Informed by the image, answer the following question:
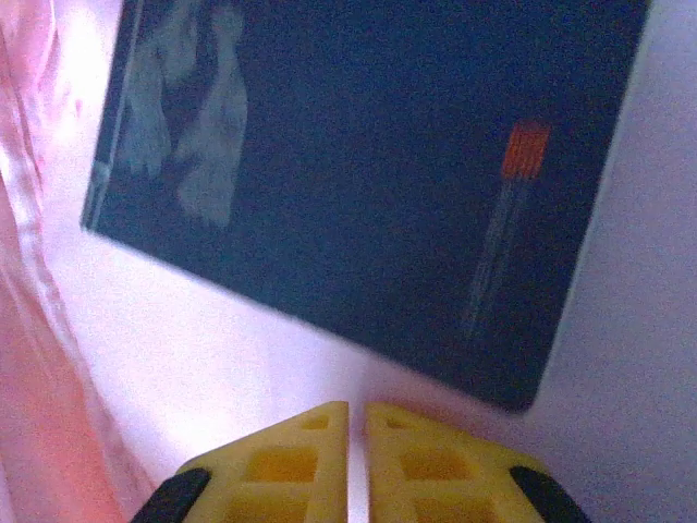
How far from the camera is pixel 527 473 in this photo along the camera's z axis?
0.062 meters

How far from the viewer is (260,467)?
0.072 metres

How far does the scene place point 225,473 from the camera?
6.3 cm

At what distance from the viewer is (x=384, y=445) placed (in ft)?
0.232

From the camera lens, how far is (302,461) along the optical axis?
0.235 feet

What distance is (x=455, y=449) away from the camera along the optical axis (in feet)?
0.231

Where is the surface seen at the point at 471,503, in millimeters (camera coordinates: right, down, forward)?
(17, 33, 59)

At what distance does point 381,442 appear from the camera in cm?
7.1

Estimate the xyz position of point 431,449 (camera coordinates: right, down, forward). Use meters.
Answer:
(0.014, 0.031, 0.071)

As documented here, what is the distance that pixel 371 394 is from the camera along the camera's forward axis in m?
0.094

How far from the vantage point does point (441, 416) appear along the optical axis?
8.6 centimetres
